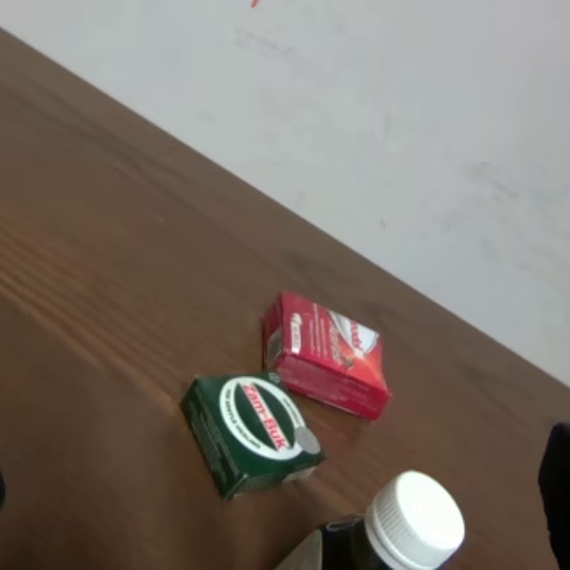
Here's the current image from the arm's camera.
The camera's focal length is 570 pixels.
<question>Which is farther from the tips of the gripper's fingers, the red box at x=321, y=347 or the white cap at x=416, y=523?
(a) the red box (b) the white cap</question>
<answer>a</answer>
<question>Compared to the green box at x=259, y=444, which way vertically is the red box at x=321, y=347 in the image, down or up?
(a) down (b) up</question>
<answer>b</answer>
<question>In this wrist-camera shot, is the green box at x=259, y=444 to the right or the left of the white cap at x=416, y=523?
(a) left (b) right</question>
<answer>a</answer>
<question>i need to know: does the green box at x=259, y=444 go farther from the camera or closer to the camera when it's moved to the white cap at x=416, y=523?
(a) farther (b) closer</question>
<answer>b</answer>
